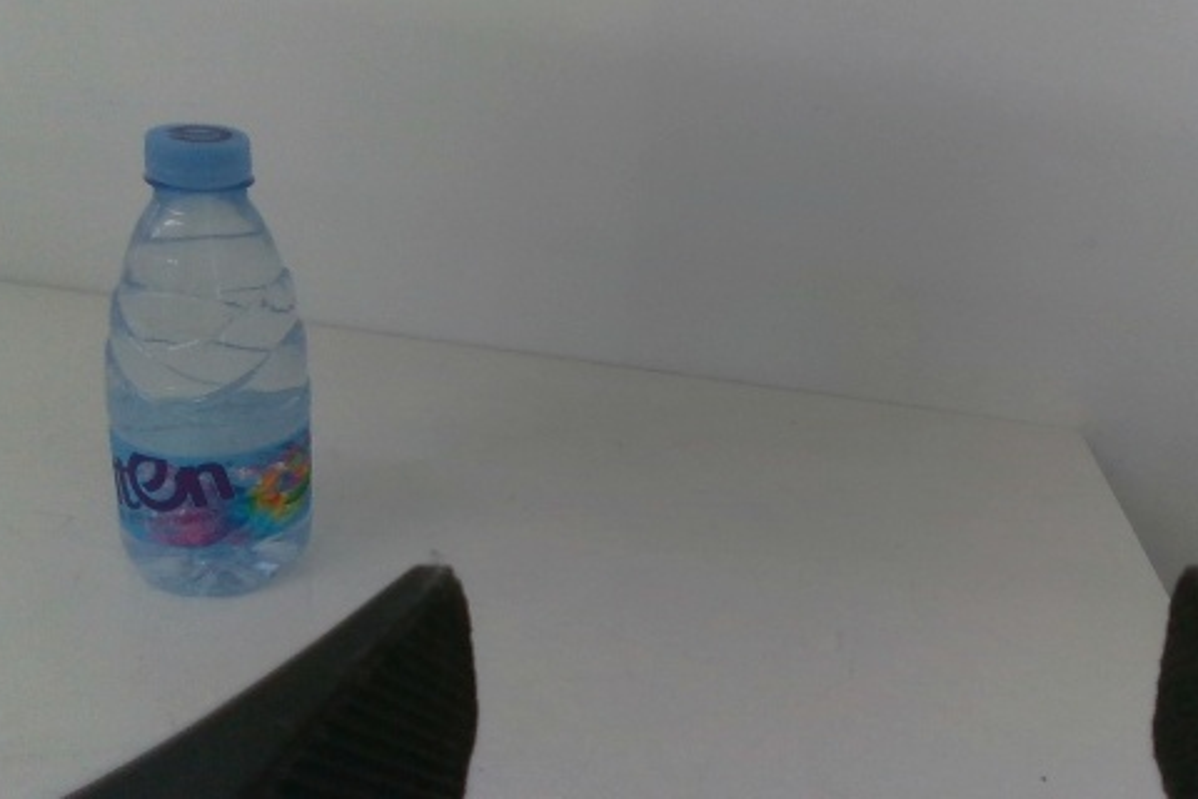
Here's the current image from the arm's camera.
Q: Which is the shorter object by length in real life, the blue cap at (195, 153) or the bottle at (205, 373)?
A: the blue cap
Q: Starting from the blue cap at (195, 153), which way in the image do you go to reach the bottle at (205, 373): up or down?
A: down
